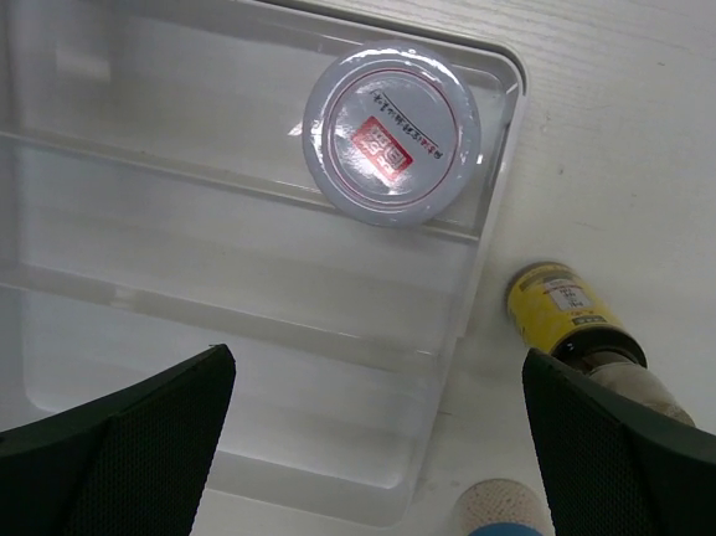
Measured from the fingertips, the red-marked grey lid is 8.1cm away.
